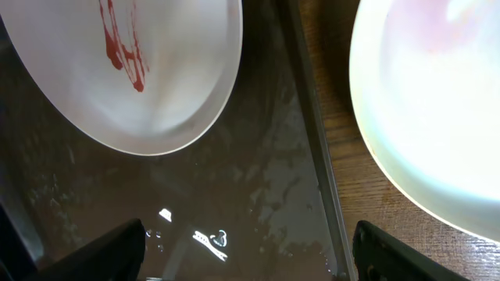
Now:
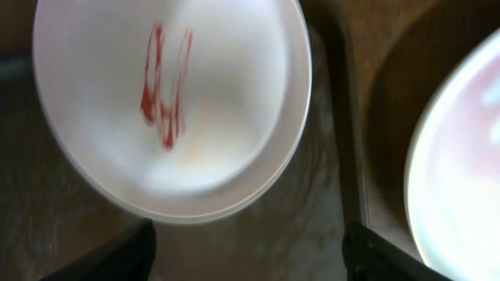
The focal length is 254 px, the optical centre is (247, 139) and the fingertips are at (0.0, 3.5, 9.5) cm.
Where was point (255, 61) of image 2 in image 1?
out of view
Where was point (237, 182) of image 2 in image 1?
[203, 113]
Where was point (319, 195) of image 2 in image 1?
[281, 114]
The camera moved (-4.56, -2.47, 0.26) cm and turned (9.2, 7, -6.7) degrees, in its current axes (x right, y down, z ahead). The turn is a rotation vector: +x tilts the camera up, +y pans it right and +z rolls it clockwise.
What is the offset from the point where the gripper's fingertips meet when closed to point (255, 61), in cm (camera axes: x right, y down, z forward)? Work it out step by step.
Match in image 1: out of view, so can't triangulate
Depth ≈ 15.6 cm
Right of the camera = (x − centre x) × depth / focal length = (255 − 247) × 15.6 / 254 = 0.5 cm
Down from the camera = (y − centre y) × depth / focal length = (61 − 139) × 15.6 / 254 = -4.8 cm
Offset = (right, down, depth) − fingertips = (0.5, -4.8, 15.6) − (0.0, 3.5, 9.5) = (0.5, -8.3, 6.1) cm
Is that point where the fingertips would close? no
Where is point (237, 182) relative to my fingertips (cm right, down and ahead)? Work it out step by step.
Match in image 1: (203, 113)
Lens distortion: small
Corrected for the turn = (203, 113) rotated by (-9.2, -7, 6.7) degrees = (172, 147)
Parallax in x = 172 − 237 = -65 px
Pixels from centre = 172 − 247 = -75 px
Depth = (focal length × move right − pixels from centre × move ahead) / parallax = (254 × (-4.56) − (-75) × 0.26) / (-65) = (-1158.24 − (-19.5)) / (-65) = -1138.74 / (-65) = 17.5 cm
Right of the camera = (x − centre x) × depth / focal length = (237 − 247) × 17.5 / 254 = -0.7 cm
Down from the camera = (y − centre y) × depth / focal length = (182 − 139) × 17.5 / 254 = 3.0 cm
Offset = (right, down, depth) − fingertips = (-0.7, 3.0, 17.5) − (0.0, 3.5, 9.5) = (-0.7, -0.5, 8.0) cm
Is that point where the fingertips would close? no
